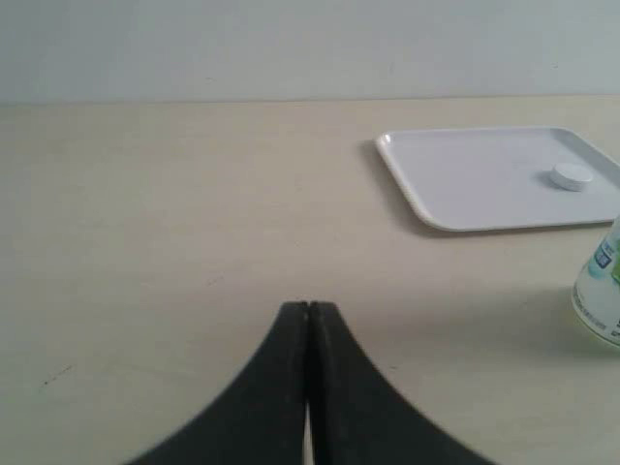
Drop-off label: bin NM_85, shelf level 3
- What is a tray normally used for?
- A tray is normally used for holding or carrying things.
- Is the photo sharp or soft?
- The photo looks a little soft, without much fine detail.
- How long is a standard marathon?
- A standard marathon is about 42.2 kilometres long.
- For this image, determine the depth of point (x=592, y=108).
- 0.670 m.
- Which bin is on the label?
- The label gives bin NM_85.
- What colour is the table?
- The table is a light beige-brown.
